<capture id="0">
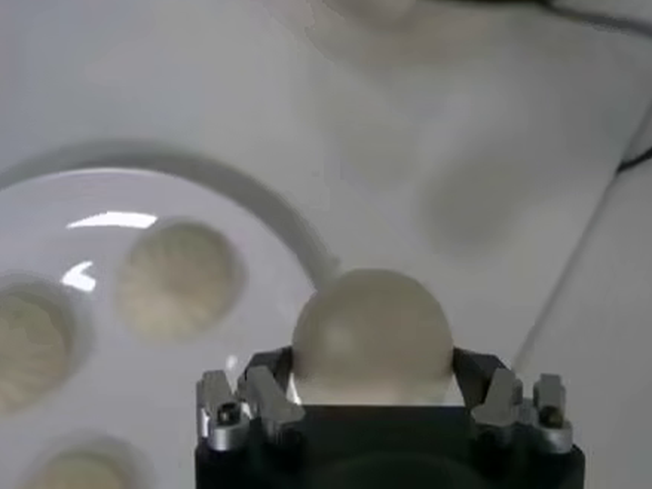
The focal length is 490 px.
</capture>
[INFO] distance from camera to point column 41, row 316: 37.9 centimetres
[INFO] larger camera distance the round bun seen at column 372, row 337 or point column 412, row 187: Point column 412, row 187
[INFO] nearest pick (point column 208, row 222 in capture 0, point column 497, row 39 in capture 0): Point column 208, row 222 in capture 0
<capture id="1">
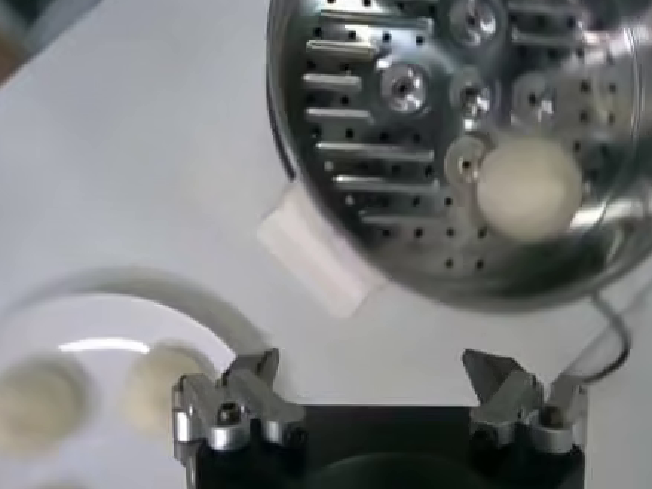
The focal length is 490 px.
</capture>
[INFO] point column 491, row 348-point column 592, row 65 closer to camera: Point column 592, row 65
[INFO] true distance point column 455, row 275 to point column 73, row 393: 37.2 centimetres
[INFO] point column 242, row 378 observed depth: 17.5 centimetres
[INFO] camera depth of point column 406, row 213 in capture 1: 35.5 centimetres
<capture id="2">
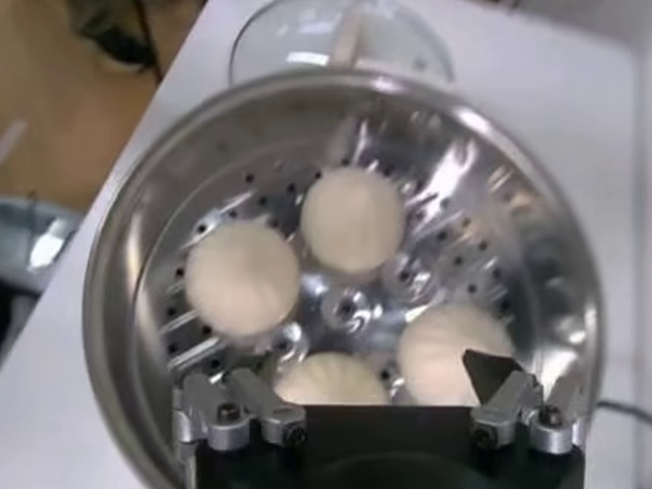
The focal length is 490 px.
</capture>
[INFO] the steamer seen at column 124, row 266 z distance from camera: 30.3 centimetres
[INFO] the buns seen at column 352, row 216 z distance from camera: 32.3 centimetres
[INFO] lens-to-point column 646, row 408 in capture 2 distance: 47.0 centimetres
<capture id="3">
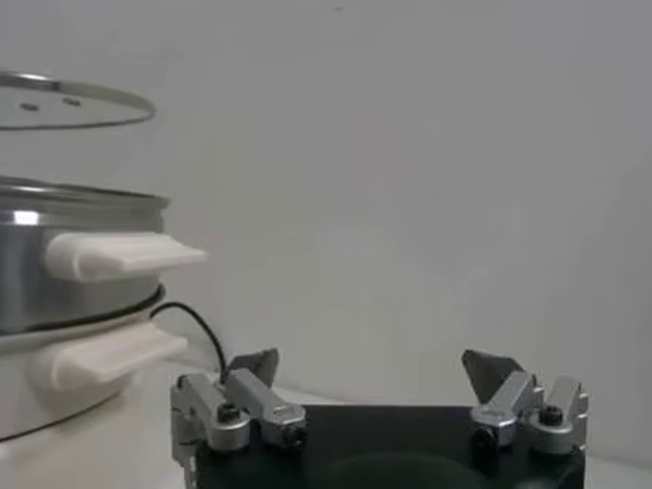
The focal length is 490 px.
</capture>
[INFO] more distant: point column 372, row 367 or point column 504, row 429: Point column 372, row 367
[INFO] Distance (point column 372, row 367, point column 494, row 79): 35.0 centimetres
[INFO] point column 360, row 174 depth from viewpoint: 56.5 centimetres
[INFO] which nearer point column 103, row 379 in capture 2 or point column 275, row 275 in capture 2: Point column 103, row 379 in capture 2
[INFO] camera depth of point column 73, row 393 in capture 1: 46.9 centimetres
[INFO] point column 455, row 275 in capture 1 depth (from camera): 35.2 centimetres
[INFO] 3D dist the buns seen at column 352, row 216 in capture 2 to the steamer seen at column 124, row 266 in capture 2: 14.6 centimetres
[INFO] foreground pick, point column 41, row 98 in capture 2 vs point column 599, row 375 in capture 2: Point column 599, row 375 in capture 2
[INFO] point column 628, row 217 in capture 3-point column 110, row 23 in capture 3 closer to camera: Point column 628, row 217 in capture 3
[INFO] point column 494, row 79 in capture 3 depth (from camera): 51.1 centimetres
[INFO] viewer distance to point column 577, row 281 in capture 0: 48.2 centimetres
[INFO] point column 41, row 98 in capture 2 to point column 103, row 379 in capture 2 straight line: 155.7 centimetres
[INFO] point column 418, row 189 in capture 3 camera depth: 54.4 centimetres
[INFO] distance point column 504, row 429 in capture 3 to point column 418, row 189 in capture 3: 41.9 centimetres
